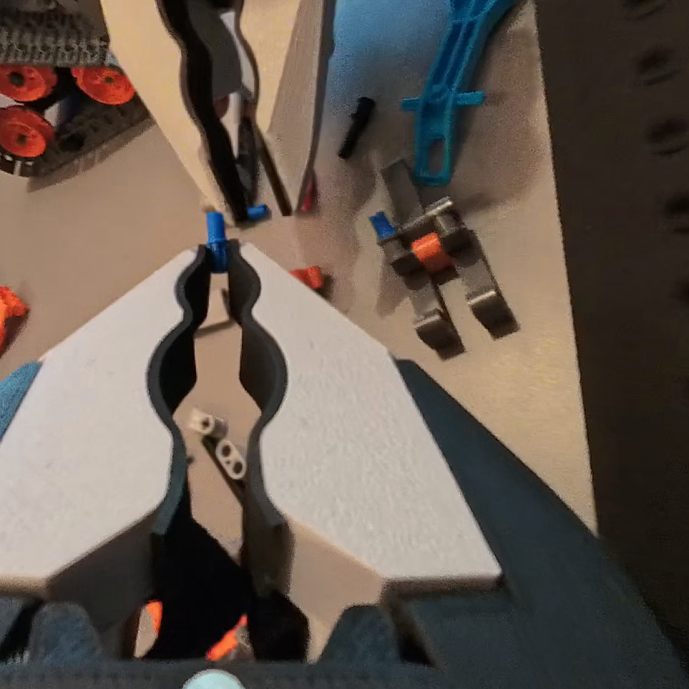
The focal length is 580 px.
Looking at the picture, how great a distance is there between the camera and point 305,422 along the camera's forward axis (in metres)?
0.09

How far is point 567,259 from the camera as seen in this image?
0.567 feet

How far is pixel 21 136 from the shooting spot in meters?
0.32

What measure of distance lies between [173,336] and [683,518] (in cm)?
10.9

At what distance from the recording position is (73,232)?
30.3 centimetres

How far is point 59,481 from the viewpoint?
0.07 meters

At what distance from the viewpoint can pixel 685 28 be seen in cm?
16.5

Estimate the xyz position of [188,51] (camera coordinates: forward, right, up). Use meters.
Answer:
(0.149, -0.044, 0.082)

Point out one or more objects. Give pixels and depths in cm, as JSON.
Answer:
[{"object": "blue pin", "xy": [214, 227], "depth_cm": 14.1}, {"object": "table", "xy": [97, 255], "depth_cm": 28.6}]

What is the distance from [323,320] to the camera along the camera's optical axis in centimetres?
10.6

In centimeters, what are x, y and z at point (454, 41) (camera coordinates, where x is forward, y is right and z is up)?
(21.1, 3.6, 10.9)

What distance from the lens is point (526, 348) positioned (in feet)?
0.59
